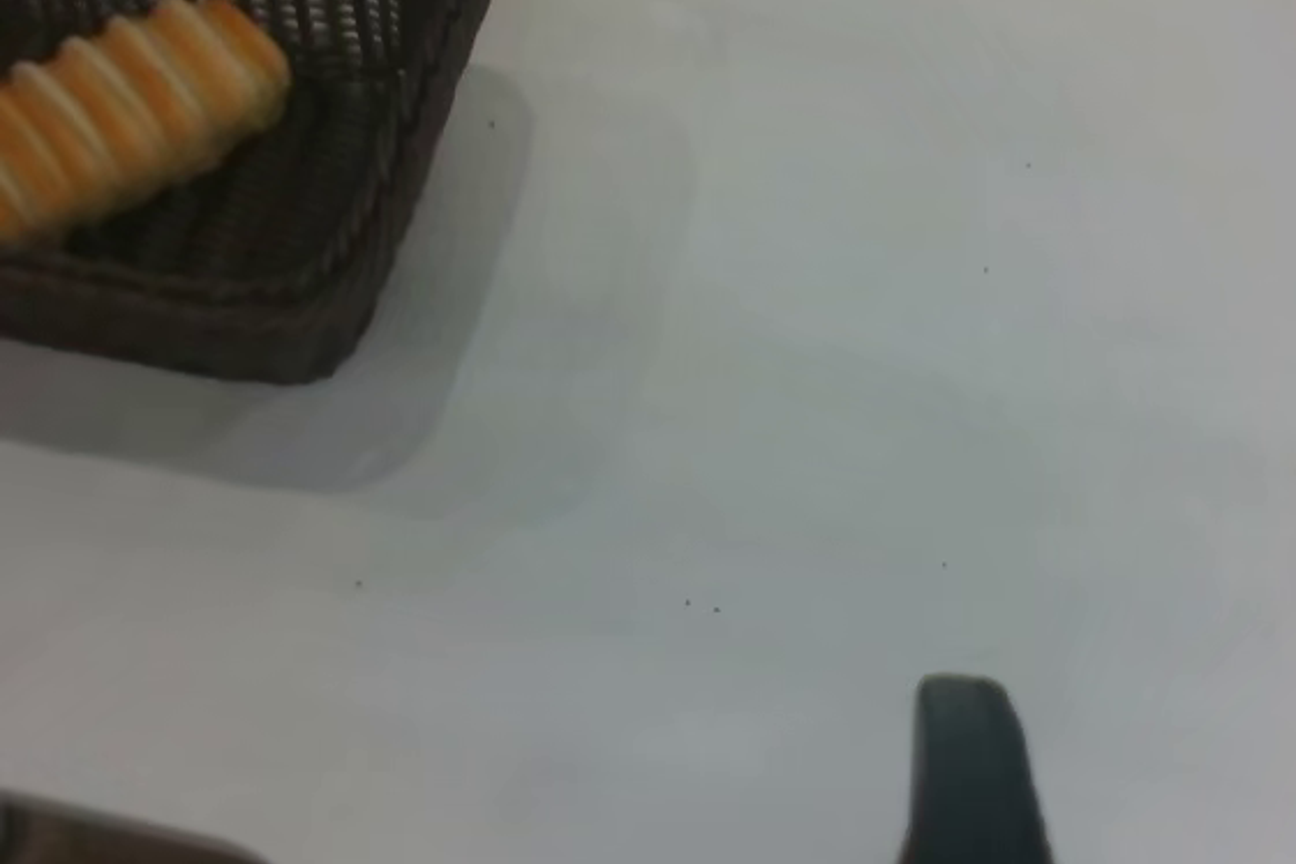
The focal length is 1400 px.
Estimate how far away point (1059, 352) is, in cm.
51.9
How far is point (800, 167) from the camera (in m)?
0.557
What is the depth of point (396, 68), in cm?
53.8
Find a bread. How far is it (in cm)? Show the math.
Position in the image: (142, 105)
Edges: (90, 40), (160, 188)
Size in pixels = sqrt((160 - 90)**2 + (188 - 40)**2) = 164 px
Actual size ~ 5.5 cm
Depth = focal length * actual size / size in pixels = 1400 * 5.5 / 164 = 47.0 cm
